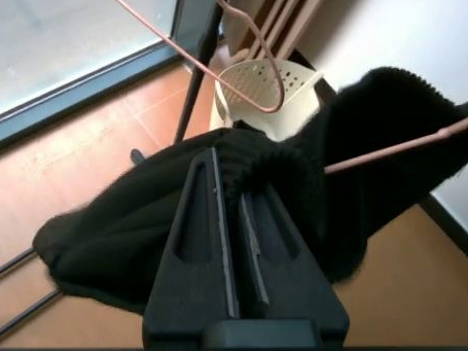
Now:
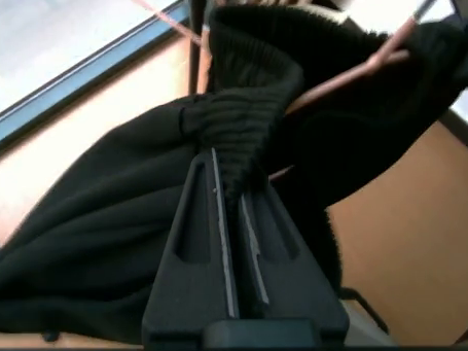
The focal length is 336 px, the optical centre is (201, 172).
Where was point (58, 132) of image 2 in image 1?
[28, 155]
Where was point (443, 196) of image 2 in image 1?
[399, 247]
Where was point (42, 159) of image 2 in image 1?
[8, 181]
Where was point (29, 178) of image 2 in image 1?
out of view
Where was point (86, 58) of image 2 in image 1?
[67, 83]
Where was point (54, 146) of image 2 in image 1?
[22, 170]
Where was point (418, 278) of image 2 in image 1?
[376, 326]
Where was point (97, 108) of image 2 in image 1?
[73, 135]
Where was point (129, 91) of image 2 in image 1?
[107, 121]
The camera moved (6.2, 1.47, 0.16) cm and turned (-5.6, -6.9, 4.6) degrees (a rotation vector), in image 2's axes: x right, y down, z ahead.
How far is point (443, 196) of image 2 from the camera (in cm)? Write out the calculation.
Same point in image 1: (399, 247)
Lens distortion: small
Without the rotation = (399, 247) rotated by (5.6, 6.9, -4.6) degrees = (459, 199)
Shift in x = 459 - 443 = 16 px
Pixels from centre = 459 - 201 = 258 px
Depth = (focal length * move right - pixels from centre * move ahead) / shift = (336 * 6.2 - 258 * 0.16) / 16 = (2083.2 - 41.28) / 16 = 2041.92 / 16 = 127.6 cm
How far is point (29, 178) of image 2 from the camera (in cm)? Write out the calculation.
Same point in image 1: out of view, so can't triangulate
Depth by eye: about 125.7 cm
